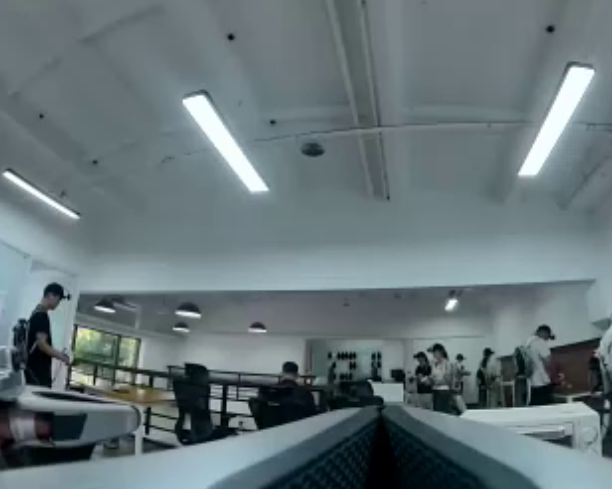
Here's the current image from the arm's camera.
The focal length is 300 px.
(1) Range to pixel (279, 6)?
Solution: ~2.00 m
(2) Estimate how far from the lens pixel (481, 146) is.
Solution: ~2.80 m
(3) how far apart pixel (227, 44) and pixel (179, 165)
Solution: ~2.02 m
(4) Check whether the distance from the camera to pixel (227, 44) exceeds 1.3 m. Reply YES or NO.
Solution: YES
